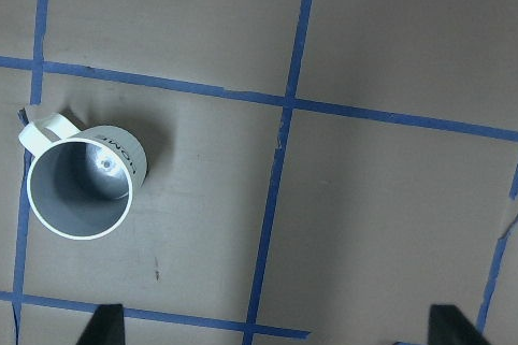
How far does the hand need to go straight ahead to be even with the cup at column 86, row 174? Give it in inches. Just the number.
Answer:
13.0
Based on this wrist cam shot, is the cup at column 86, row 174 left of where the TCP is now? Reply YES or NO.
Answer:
YES.
